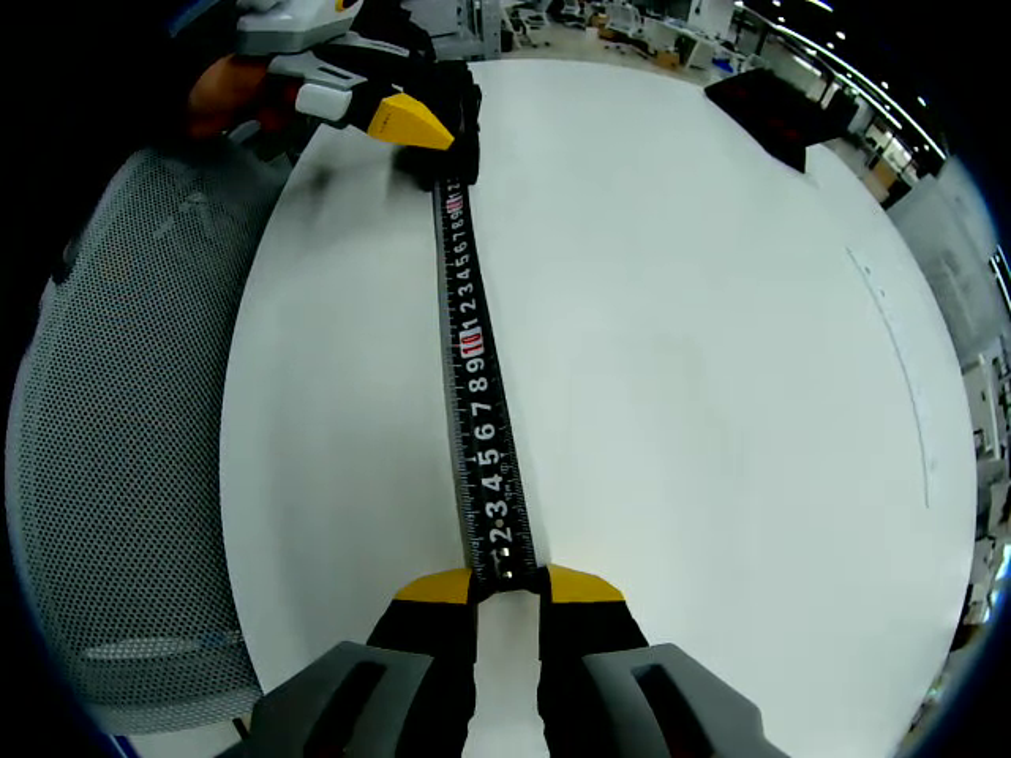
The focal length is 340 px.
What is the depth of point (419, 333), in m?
0.152
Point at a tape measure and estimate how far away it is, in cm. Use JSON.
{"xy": [490, 488], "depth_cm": 11.5}
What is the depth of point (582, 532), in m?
0.127
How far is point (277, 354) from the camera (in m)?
0.151
